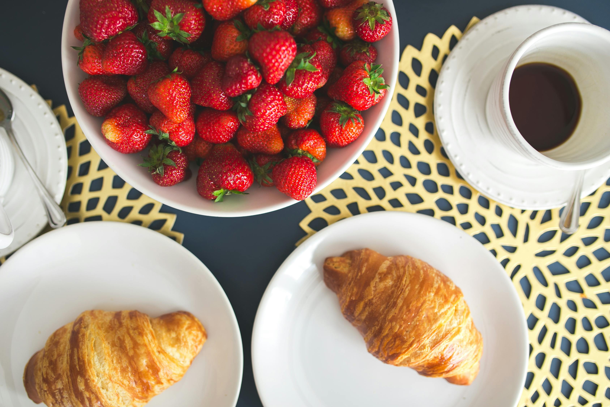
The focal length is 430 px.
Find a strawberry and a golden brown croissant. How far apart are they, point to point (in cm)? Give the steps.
Strawberry: at (224, 173), depth ≈ 26.4 cm
Golden brown croissant: at (407, 313), depth ≈ 31.9 cm
Offset across the image ≈ 15.9 cm
Depth offset = 31.9 - 26.4 = 5.5 cm
Total distance = √(offset across the image² + depth offset²) = √(15.9² + 5.5²) = 16.8 cm
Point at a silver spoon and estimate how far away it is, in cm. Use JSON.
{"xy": [573, 207], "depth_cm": 33.6}
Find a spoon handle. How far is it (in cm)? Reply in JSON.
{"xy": [42, 191], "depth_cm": 33.0}
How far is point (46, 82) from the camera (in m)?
0.34
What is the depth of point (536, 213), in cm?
35.6
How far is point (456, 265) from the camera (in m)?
0.35
